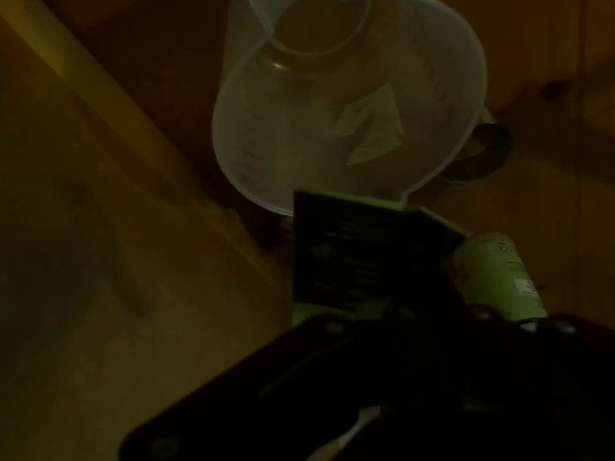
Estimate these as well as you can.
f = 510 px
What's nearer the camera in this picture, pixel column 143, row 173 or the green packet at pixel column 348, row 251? the green packet at pixel column 348, row 251
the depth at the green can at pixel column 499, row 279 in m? 0.512 metres
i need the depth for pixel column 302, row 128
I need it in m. 0.342 metres
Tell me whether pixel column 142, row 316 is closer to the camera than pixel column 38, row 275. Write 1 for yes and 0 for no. 0
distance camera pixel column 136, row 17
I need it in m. 0.313 metres
